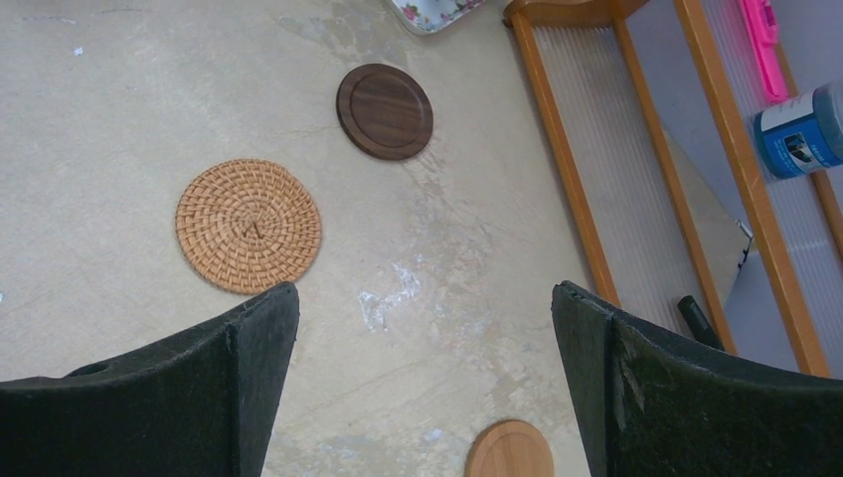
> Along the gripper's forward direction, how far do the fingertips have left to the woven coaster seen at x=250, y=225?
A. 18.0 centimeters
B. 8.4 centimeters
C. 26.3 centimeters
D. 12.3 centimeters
D
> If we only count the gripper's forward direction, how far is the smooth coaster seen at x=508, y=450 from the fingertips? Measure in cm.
1.2 centimeters
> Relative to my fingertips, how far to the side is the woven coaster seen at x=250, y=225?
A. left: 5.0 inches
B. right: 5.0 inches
A
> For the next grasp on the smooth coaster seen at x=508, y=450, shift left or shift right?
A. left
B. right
B
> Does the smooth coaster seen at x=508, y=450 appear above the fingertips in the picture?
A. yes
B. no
B
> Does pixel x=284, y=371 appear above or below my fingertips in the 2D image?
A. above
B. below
B
